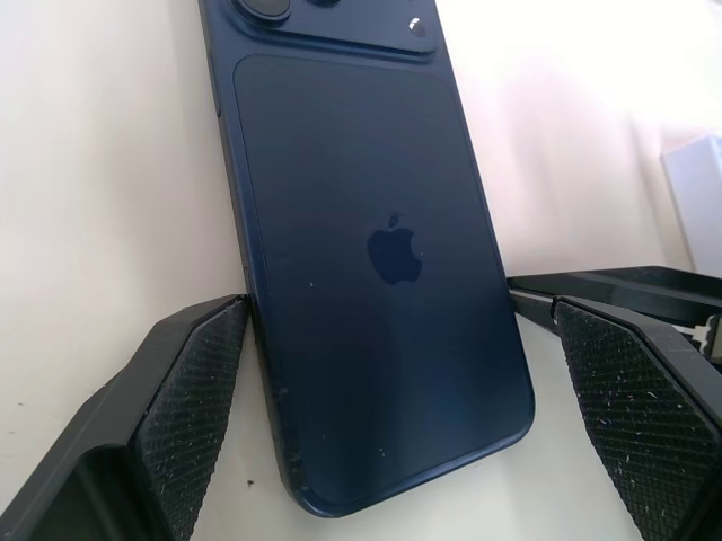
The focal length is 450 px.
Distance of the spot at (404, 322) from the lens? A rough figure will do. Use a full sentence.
The camera is separated from the spot at (404, 322) by 4 inches.
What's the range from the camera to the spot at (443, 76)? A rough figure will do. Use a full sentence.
In this image, the depth of the spot at (443, 76) is roughly 5 inches.
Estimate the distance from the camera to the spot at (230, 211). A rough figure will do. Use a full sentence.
The spot at (230, 211) appears at a camera distance of 4 inches.
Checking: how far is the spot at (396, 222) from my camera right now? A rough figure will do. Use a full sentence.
In this image, the depth of the spot at (396, 222) is roughly 4 inches.
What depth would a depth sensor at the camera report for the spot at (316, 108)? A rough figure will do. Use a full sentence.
The spot at (316, 108) lies at roughly 4 inches from the camera.
